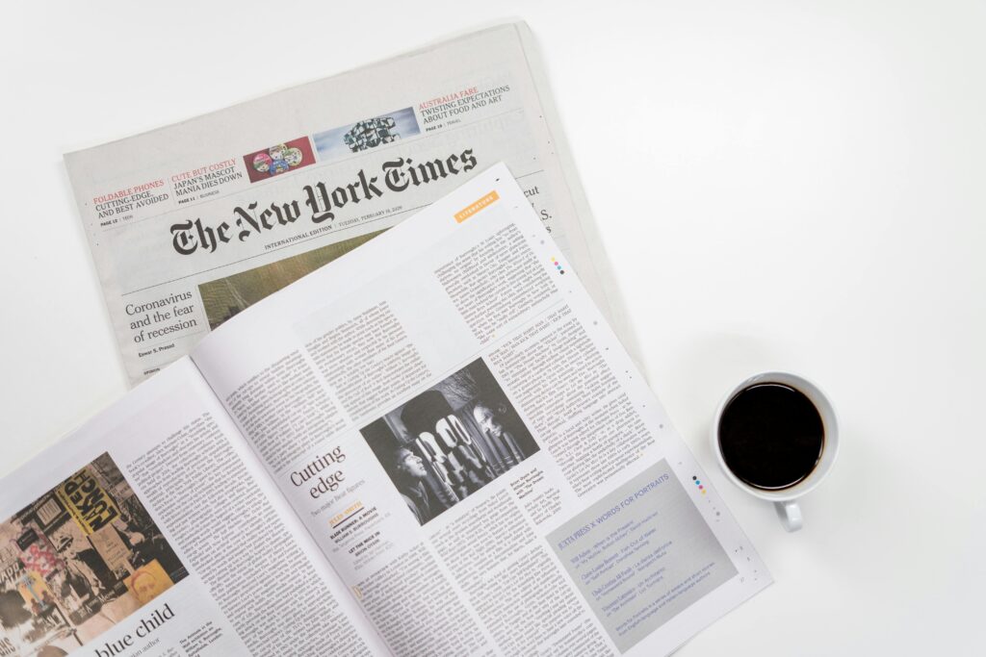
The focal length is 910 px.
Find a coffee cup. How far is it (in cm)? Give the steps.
Location: (776, 441)
Edge pixels: (763, 373), (793, 531)
Span in pixels = sqrt((793 - 763)**2 + (531 - 373)**2) = 161 px
Real span ~ 11.5 cm
Distance = focal length * real span / span in pixels = 910 * 11.5 / 161 = 65.0 cm
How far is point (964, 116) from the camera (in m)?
0.69
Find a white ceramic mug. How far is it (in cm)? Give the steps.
Location: (819, 468)
Edge pixels: (784, 372), (790, 530)
Span in pixels = sqrt((790 - 784)**2 + (530 - 372)**2) = 158 px
Real span ~ 11.1 cm
Distance = focal length * real span / span in pixels = 910 * 11.1 / 158 = 63.9 cm
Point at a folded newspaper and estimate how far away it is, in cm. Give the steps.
Location: (318, 184)
Edge pixels: (92, 251), (555, 113)
Span in pixels = sqrt((555 - 92)**2 + (251 - 113)**2) = 483 px
Real span ~ 36.3 cm
Distance = focal length * real span / span in pixels = 910 * 36.3 / 483 = 68.4 cm
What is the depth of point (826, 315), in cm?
69.0
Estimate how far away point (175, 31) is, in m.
0.69
